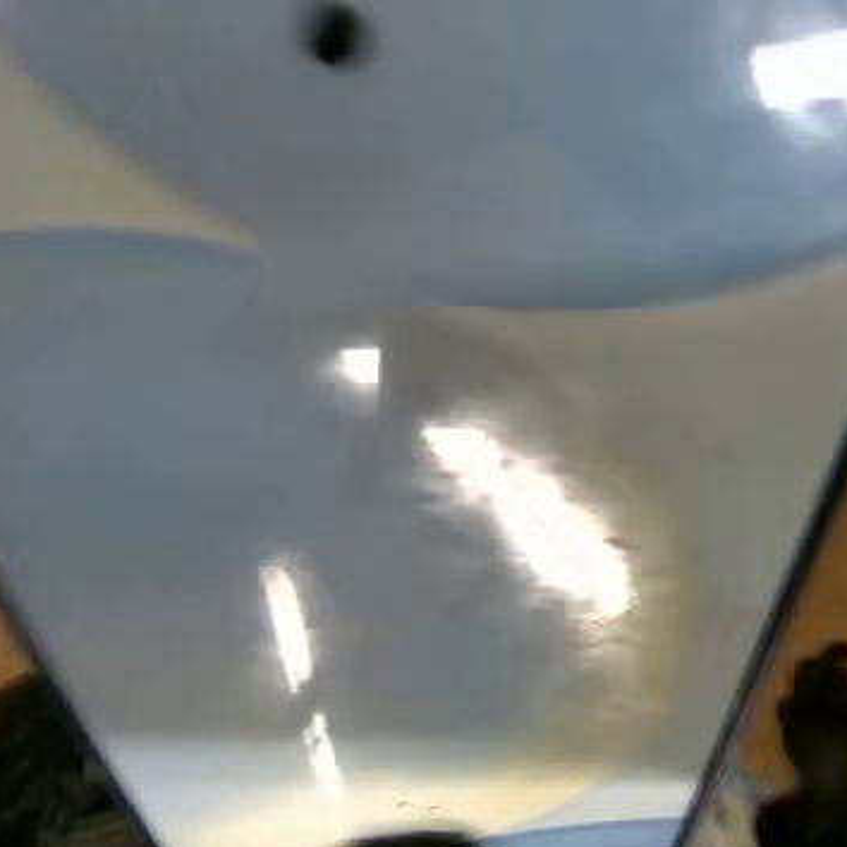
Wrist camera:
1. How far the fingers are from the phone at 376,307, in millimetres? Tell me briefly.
It's 60 millimetres.
